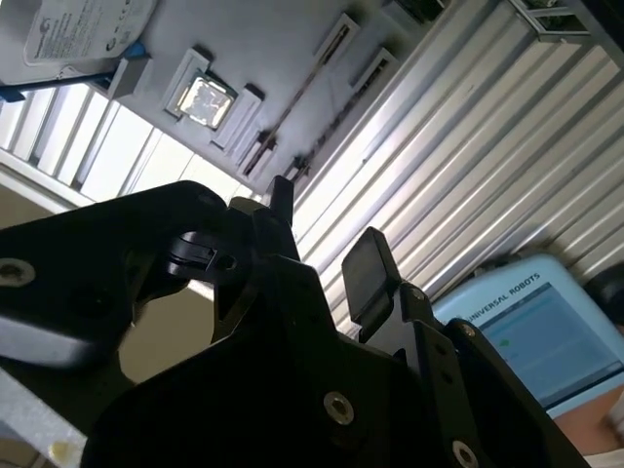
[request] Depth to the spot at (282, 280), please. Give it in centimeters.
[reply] 8.7 centimeters.
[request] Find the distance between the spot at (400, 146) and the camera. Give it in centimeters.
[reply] 33.5 centimeters.
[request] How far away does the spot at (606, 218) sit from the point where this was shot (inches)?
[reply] 14.4 inches.
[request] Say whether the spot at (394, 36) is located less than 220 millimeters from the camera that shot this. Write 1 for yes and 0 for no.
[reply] 0
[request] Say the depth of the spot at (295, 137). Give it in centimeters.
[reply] 32.3 centimeters.
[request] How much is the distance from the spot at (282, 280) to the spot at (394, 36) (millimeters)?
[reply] 264 millimeters.
